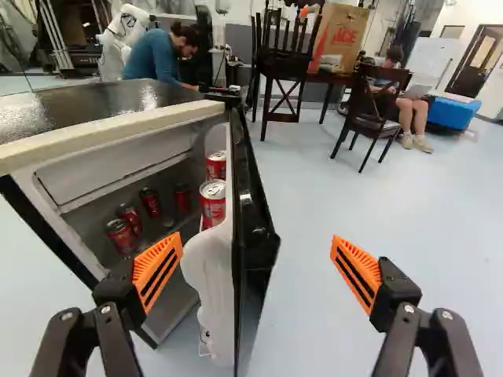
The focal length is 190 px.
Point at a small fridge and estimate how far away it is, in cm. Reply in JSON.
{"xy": [118, 142], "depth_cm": 32.2}
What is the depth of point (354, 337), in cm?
77.8
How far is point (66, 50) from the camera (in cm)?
367.3
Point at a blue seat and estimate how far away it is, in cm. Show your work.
Position in the image: (454, 111)
Edge pixels: (452, 129), (455, 99)
Size in pixels = sqrt((455 - 452)^2 + (129 - 99)^2) = 30 px
Real size ≈ 46.6 cm
Distance = focal length * real size / size in pixels = 190 * 46.6 / 30 = 295.1 cm
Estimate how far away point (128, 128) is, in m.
0.324
